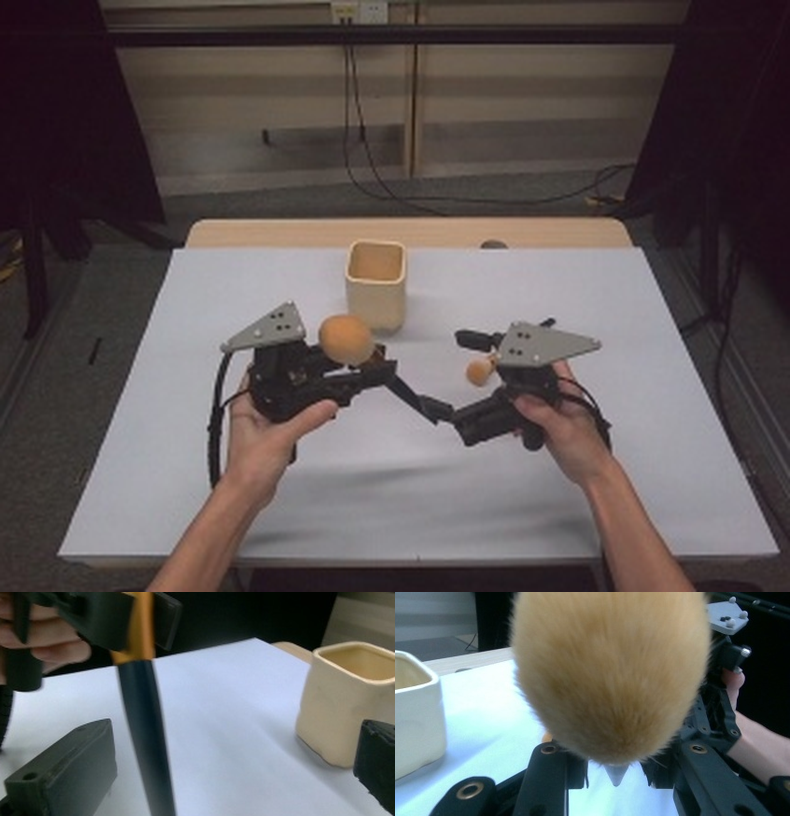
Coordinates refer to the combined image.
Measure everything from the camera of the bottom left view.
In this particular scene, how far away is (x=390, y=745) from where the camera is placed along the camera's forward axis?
0.065 meters

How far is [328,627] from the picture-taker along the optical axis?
1503mm

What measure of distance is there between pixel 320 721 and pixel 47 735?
1.069ft

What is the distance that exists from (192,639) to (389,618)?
3.636ft

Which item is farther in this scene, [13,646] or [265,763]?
[265,763]

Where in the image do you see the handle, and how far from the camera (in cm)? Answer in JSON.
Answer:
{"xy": [145, 747], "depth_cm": 11.3}

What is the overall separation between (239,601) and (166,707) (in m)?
0.554

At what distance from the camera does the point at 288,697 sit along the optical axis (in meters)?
0.385

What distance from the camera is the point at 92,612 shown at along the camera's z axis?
0.336ft

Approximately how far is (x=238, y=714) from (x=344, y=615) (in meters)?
1.414

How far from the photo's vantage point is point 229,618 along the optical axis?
30.96 inches

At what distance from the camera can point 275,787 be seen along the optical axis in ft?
0.810

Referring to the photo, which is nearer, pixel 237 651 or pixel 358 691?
pixel 358 691

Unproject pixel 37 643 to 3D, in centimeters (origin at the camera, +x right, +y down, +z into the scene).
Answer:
(-10.7, -4.0, 17.6)

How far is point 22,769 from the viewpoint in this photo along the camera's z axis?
2.46 inches

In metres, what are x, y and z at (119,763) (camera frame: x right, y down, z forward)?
(-0.086, 0.066, 0.283)

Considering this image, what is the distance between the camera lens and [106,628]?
3.99 inches

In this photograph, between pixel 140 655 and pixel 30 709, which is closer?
pixel 140 655
